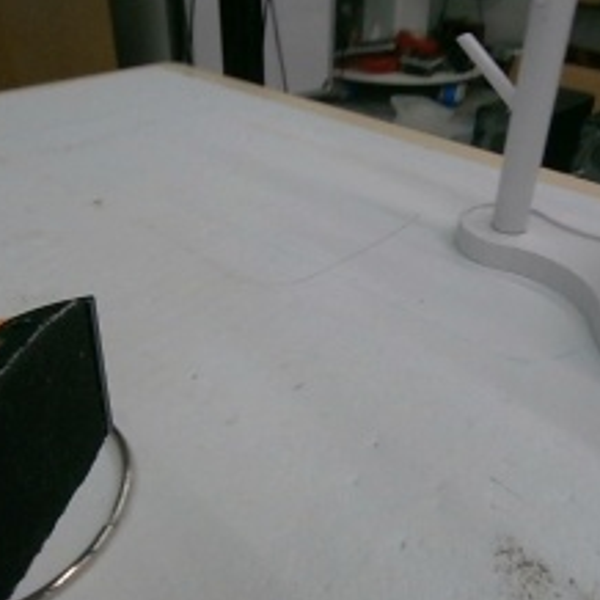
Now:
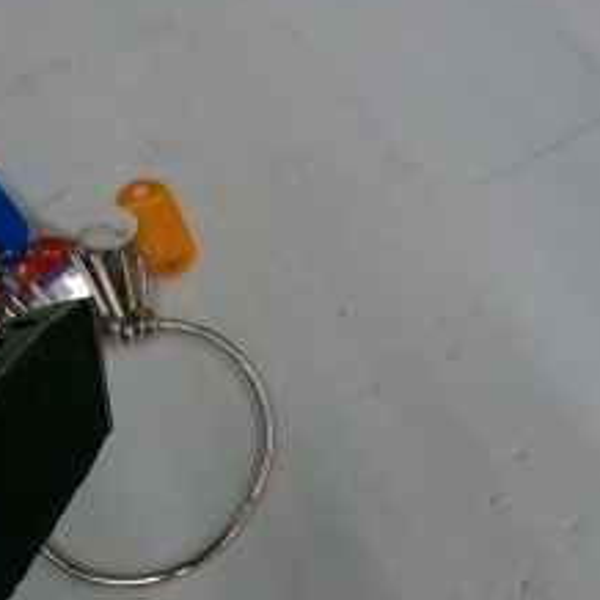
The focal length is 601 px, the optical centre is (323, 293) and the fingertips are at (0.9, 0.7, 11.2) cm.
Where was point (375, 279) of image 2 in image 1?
[223, 349]
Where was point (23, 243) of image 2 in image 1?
out of view
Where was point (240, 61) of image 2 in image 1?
[99, 243]
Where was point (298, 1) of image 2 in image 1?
[146, 207]
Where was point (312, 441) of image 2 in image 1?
[173, 469]
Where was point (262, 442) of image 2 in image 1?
[122, 477]
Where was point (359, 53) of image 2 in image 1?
[196, 226]
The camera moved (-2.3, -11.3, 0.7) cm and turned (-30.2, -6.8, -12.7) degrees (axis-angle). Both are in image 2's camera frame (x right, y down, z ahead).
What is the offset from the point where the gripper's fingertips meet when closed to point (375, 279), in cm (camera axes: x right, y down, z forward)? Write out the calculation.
Same point in image 1: (223, 349)
Lens distortion: small
Corrected for the turn = (223, 349) rotated by (30.2, 6.8, 12.7) degrees = (317, 0)
Shift in y = 0 - 279 = -279 px
Pixels from centre = 0 - 293 = -293 px
Depth = (focal length * move down - pixels from centre * move ahead) / shift = (601 * (-11.3) - (-293) * 0.7) / (-279) = (-6791.3 - (-205.1)) / (-279) = -6586.2 / (-279) = 23.6 cm
Right of the camera = (x - centre x) * depth / focal length = (375 - 323) * 23.6 / 601 = 2.0 cm
Down from the camera = (y - centre y) * depth / focal length = (279 - 293) * 23.6 / 601 = -0.5 cm
From the fingertips = (right, down, depth) - fingertips = (2.0, -0.5, 23.6) - (0.9, 0.7, 11.2) = (1.1, -1.2, 12.4) cm
Between the fingers? no
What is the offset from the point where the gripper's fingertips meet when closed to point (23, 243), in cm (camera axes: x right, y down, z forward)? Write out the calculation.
Same point in image 1: out of view, so can't triangulate
Depth: about 21.9 cm
Right of the camera = (x - centre x) * depth / focal length = (23 - 323) * 21.9 / 601 = -10.9 cm
Down from the camera = (y - centre y) * depth / focal length = (243 - 293) * 21.9 / 601 = -1.8 cm
From the fingertips = (right, down, depth) - fingertips = (-10.9, -1.8, 21.9) - (0.9, 0.7, 11.2) = (-11.8, -2.5, 10.7) cm
Between the fingers? no
